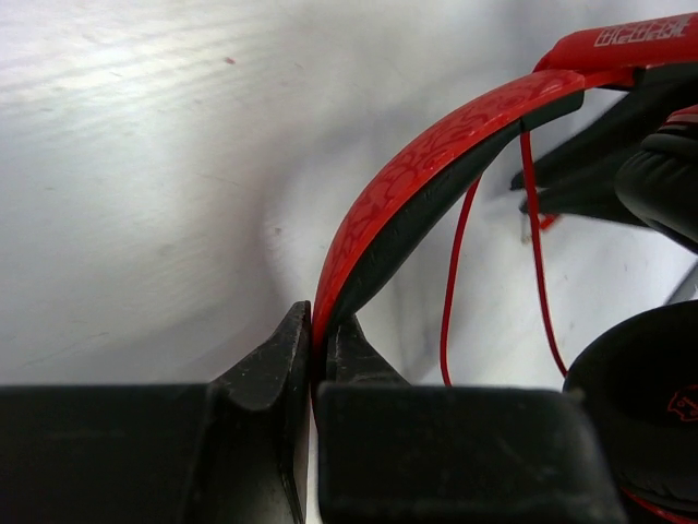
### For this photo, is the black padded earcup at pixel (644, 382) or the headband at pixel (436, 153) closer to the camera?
the headband

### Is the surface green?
No, it's white.

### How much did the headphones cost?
Can't tell from the photo.

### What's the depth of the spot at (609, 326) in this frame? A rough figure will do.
39 cm

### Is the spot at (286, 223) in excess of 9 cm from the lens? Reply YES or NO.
YES

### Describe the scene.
A black gripper is at the red and black headband of a pair of headphones, above a white surface. The headphones have black padded earcups and thin red cables. Some dark, blurry objects are on the surface in the background.

